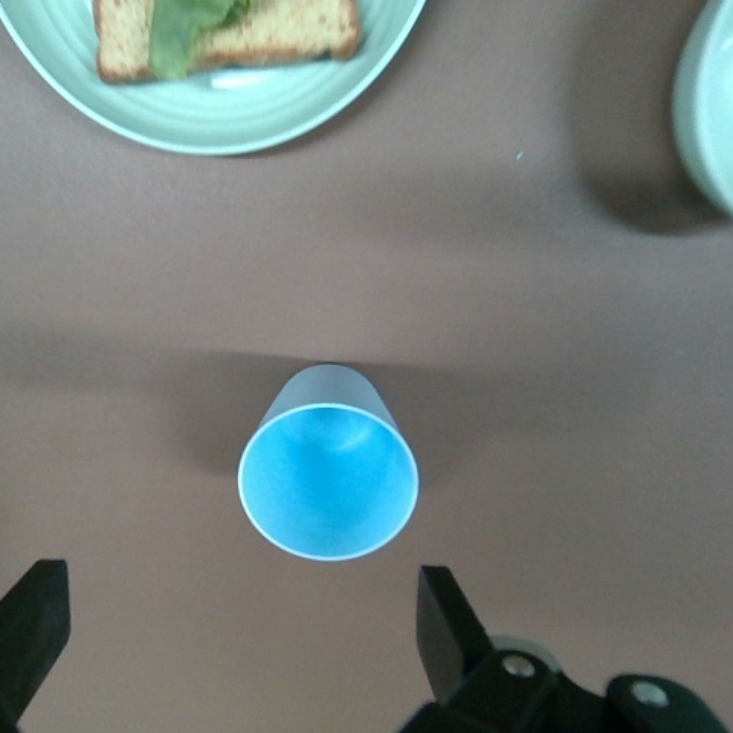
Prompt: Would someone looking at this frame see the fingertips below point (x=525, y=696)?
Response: no

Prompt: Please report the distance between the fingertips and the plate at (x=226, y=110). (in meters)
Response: approximately 0.216 m

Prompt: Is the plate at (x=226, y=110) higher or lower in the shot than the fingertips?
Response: higher

